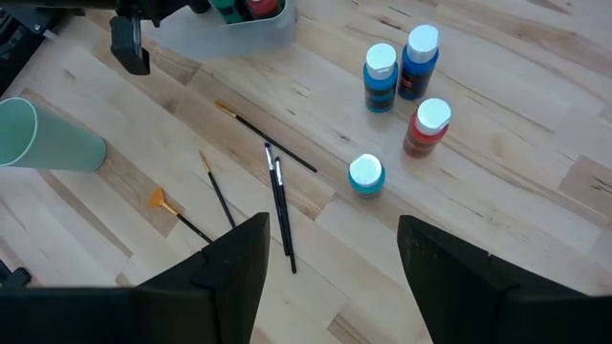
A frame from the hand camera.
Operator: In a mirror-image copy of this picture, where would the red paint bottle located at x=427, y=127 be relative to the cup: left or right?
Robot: left
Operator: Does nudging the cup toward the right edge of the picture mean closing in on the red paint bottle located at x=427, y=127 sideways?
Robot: yes
